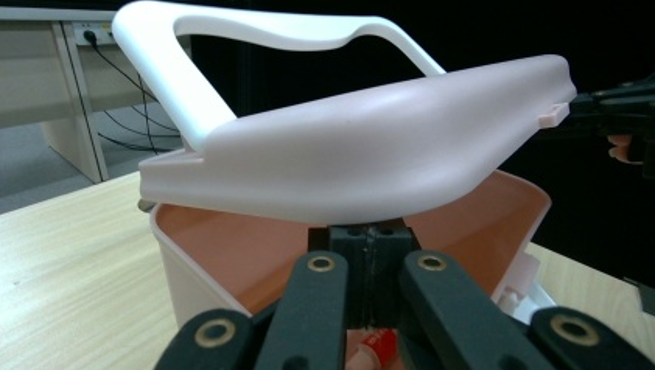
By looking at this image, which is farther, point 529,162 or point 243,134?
point 529,162

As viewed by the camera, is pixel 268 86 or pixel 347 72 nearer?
pixel 347 72

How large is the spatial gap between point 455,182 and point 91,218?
15.08 inches

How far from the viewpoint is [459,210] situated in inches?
11.15

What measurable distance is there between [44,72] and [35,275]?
1278 mm

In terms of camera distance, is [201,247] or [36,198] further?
[36,198]

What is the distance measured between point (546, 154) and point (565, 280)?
21.06 inches

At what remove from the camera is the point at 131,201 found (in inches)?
15.13

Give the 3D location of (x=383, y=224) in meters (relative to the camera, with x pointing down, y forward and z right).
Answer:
(0.010, 0.083, 0.014)

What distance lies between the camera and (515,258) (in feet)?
0.56

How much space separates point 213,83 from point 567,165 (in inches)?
47.56

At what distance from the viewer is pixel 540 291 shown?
0.18m

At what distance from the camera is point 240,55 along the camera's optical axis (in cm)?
130.1

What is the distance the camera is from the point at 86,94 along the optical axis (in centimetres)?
129.9

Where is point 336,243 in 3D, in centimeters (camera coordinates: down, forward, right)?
(1.3, 7.7, 0.2)

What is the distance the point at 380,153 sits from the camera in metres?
0.08

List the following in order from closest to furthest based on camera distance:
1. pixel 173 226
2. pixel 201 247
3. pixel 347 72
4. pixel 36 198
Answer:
pixel 173 226
pixel 201 247
pixel 347 72
pixel 36 198

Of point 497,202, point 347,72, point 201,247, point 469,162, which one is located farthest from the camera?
point 347,72

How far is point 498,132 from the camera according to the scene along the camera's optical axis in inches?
4.64

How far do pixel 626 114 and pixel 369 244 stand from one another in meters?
0.20

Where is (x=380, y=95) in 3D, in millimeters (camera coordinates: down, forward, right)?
(-20, 76, 12)

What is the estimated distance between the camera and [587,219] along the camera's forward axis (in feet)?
2.54

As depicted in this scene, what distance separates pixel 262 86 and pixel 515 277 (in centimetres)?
133.8
